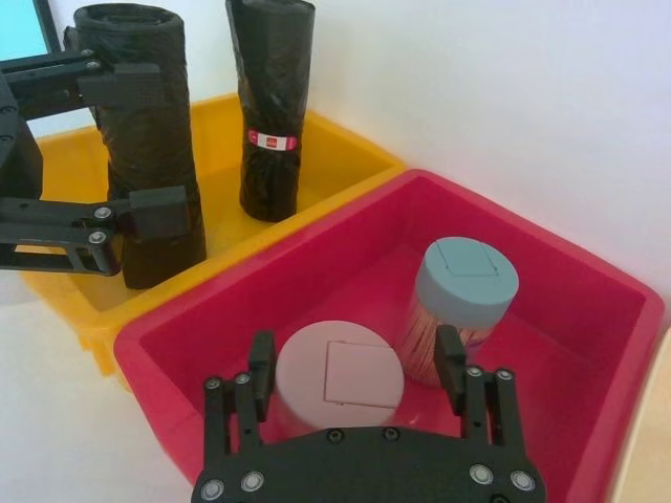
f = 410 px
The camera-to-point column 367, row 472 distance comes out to 97 mm.
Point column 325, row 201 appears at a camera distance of 264 mm.
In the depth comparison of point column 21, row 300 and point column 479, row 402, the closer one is point column 479, row 402.
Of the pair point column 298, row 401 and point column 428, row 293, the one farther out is point column 428, row 293.
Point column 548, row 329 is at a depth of 275 mm.
